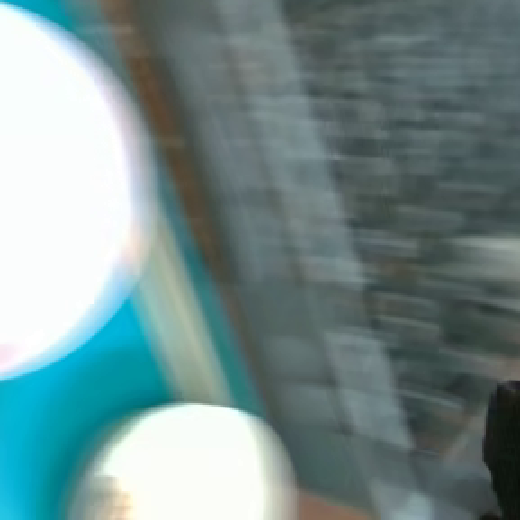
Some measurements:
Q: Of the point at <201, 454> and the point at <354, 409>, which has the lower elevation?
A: The point at <201, 454>
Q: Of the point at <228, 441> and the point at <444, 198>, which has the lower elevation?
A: The point at <444, 198>
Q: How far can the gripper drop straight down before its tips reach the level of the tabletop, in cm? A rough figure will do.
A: Around 25 centimeters
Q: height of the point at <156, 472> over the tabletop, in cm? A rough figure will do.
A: Around 2 centimeters
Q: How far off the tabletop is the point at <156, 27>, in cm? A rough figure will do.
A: Around 2 centimeters
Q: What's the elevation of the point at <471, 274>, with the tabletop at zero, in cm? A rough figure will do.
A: Around 0 centimeters
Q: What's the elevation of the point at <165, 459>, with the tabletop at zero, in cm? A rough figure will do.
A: Around 2 centimeters
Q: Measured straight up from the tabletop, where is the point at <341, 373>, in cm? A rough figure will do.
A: Around 8 centimeters
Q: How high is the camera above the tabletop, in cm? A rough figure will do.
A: Around 33 centimeters
